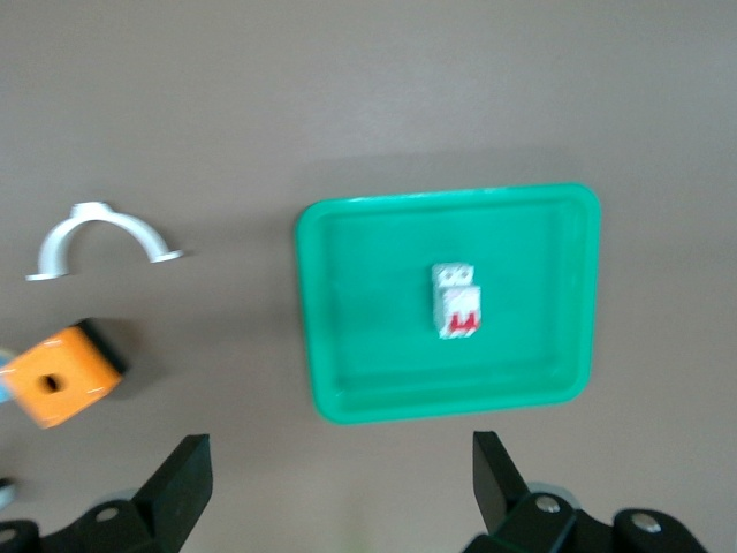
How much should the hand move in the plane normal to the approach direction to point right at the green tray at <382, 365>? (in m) right by 0.029 metres / down by 0.091 metres
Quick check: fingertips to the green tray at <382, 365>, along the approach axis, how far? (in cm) approx. 37.3 centimetres
